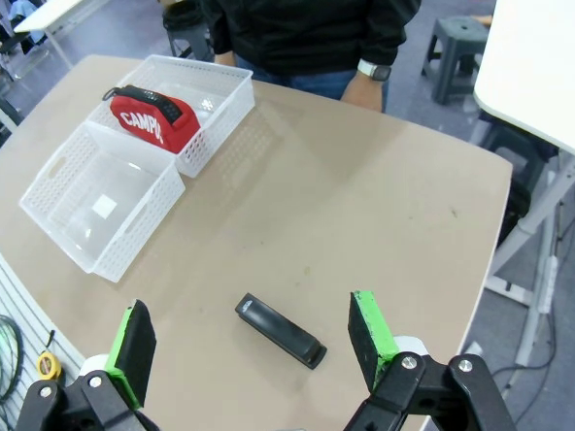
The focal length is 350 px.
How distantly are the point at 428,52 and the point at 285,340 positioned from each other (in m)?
1.88

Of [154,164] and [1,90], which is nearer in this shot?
[154,164]

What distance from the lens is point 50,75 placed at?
260.7 cm

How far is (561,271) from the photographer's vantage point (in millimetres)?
1211

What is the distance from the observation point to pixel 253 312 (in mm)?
405

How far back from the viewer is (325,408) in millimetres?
368

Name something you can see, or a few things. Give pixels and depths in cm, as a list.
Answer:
- stapler (282, 331): 38.6 cm

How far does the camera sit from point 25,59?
121.28 inches

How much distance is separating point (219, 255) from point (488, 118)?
1183 mm

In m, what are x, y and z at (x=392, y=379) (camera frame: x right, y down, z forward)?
(0.031, 0.047, 0.091)

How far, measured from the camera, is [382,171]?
0.52m

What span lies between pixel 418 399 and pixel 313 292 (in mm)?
352

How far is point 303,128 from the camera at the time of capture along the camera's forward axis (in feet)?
1.93

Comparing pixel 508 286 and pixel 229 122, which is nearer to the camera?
pixel 229 122

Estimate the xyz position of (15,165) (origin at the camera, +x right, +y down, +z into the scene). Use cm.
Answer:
(-71.1, -13.4, 71.7)

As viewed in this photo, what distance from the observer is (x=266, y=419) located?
1.215 ft

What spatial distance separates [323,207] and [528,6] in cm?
95.8

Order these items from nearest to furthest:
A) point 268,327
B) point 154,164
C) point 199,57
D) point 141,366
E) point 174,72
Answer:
point 141,366 < point 268,327 < point 154,164 < point 174,72 < point 199,57
